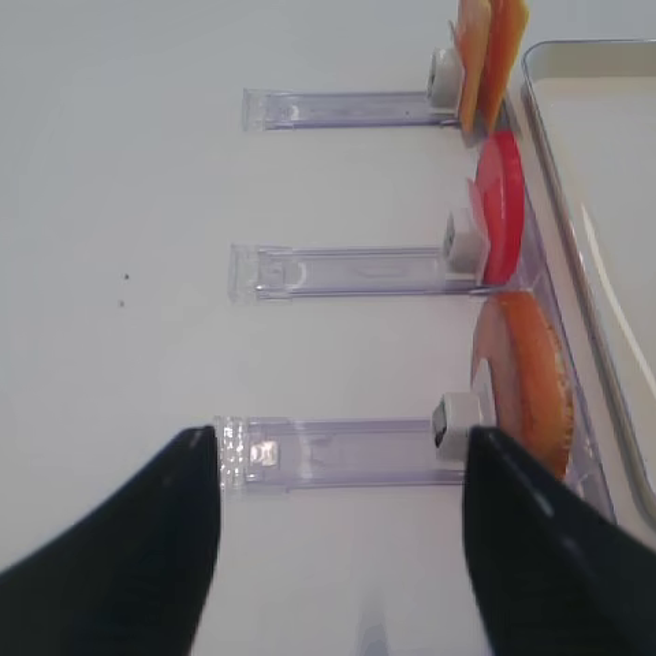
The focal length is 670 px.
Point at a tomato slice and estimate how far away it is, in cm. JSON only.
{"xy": [498, 174], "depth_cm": 34.0}
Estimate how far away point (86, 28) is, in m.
0.55
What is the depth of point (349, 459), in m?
0.33
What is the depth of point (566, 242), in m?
0.41
